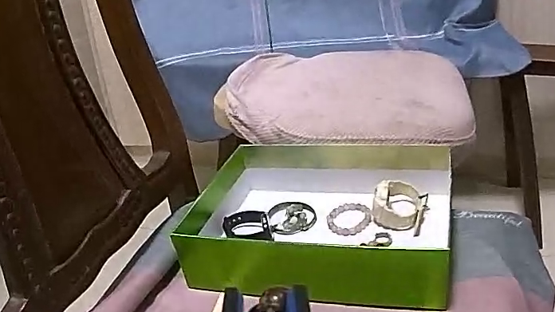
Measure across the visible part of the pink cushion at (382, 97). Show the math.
Actual span ≈ 38.3 cm
Edges: (224, 96), (469, 98)
Apparent span = √((469 − 224)² + (98 − 96)²) = 245 px
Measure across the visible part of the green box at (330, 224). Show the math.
Actual span ≈ 29.9 cm
Edges: (180, 221), (448, 228)
Apparent span = √((448 − 180)² + (228 − 221)²) = 268 px
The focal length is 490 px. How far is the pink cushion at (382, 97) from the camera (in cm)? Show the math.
Depth = focal length × actual span ÷ apparent span = 490 × 38.3 ÷ 245 = 76.6 cm
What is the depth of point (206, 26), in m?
1.203
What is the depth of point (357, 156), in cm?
60.9
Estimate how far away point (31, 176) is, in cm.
40.3
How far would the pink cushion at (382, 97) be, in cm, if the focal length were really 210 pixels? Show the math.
Depth = focal length × actual span ÷ apparent span = 210 × 38.3 ÷ 245 = 32.8 cm
